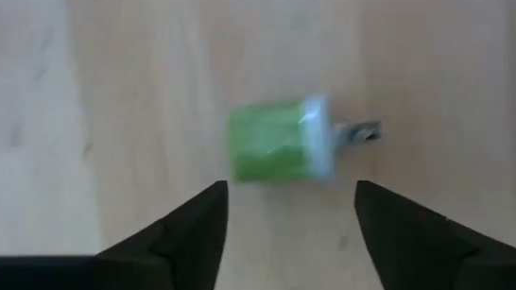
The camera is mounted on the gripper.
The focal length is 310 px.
Measure how far the metal prong at <363, 132> sits above or below the gripper's centerline in the wrist view.
up by 0.018 m
left or right to line up w/ the metal prong at <363, 132>?
a. left
b. right
b
